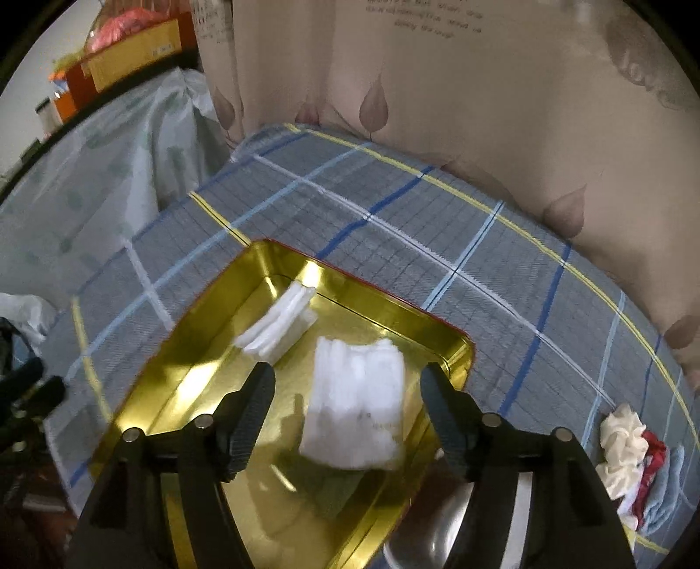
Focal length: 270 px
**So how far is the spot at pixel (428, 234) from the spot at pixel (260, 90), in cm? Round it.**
36

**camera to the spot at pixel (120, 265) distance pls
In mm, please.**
237

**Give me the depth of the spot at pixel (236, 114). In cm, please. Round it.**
36

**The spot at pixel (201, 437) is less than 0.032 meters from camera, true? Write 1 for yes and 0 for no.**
0

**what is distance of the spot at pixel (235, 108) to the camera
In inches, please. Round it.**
14

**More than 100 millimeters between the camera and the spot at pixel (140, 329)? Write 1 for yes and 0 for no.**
1

